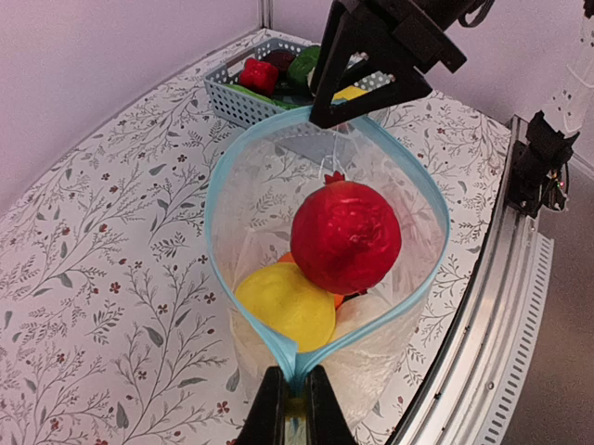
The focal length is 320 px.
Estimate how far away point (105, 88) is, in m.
0.534
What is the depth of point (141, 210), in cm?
43.8
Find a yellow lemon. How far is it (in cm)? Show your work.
Pixel: (277, 292)
Endpoints: (254, 273), (330, 336)
Size in the image = sqrt((330 - 254)^2 + (336 - 273)^2) = 99 px
Physical size: about 6.6 cm
Depth = focal length * physical size / size in the image = 320 * 6.6 / 99 = 21.3 cm
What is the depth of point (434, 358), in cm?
33.0
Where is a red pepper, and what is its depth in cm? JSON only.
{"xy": [258, 76], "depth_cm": 48.9}
